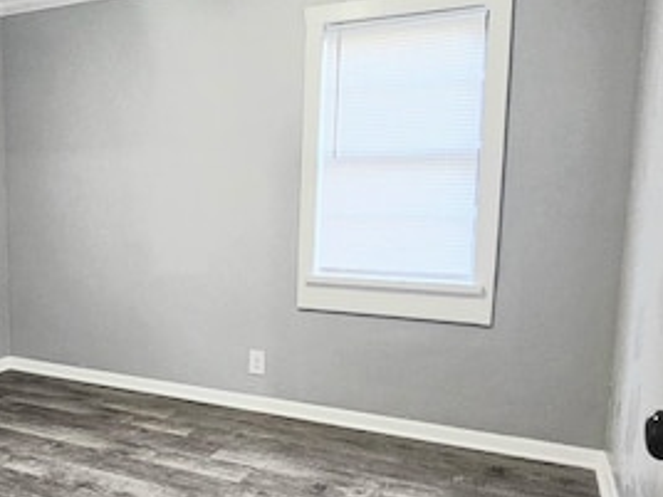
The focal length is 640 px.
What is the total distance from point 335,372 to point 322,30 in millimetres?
1810

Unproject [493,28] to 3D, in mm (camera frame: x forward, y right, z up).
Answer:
(3216, 692, 1001)

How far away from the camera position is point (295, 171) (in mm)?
3539

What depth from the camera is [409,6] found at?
332 centimetres

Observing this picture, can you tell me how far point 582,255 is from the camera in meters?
3.20

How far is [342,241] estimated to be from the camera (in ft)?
11.5

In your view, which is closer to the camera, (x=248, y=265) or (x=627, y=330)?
(x=627, y=330)

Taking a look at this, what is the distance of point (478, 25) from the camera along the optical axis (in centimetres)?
329

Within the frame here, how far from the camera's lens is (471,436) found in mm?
3358

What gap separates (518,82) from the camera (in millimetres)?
3231

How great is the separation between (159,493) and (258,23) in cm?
250

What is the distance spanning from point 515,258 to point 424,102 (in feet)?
2.87

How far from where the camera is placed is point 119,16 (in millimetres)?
3791

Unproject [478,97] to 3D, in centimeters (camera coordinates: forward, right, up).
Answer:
(329, 65, 71)

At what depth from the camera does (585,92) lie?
3162 mm

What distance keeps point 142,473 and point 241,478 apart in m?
0.45

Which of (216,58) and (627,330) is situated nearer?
(627,330)

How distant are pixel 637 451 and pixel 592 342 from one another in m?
0.92

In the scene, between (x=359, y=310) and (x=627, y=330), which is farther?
(x=359, y=310)

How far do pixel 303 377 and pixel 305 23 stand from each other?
6.26ft

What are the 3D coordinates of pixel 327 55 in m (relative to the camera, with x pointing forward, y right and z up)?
(3.47, -0.06, 1.01)
